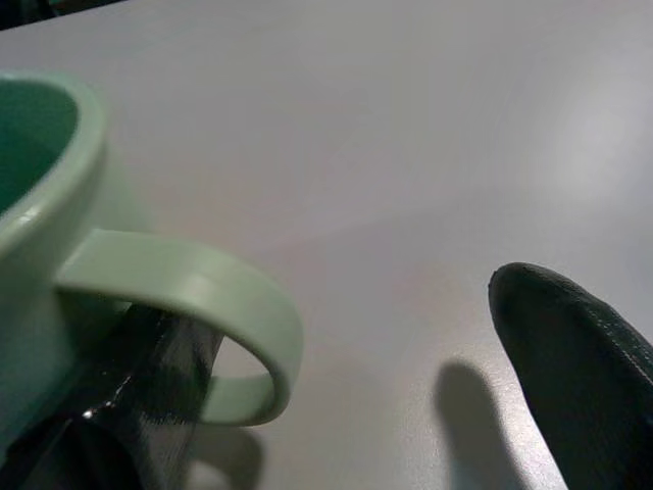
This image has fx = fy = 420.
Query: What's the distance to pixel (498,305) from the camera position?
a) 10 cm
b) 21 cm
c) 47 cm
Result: a
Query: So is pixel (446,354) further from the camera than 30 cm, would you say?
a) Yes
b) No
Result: b
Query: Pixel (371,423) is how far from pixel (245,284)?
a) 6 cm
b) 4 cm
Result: a
